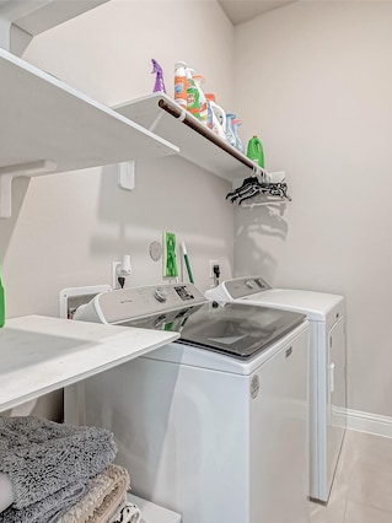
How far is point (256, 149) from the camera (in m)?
2.463
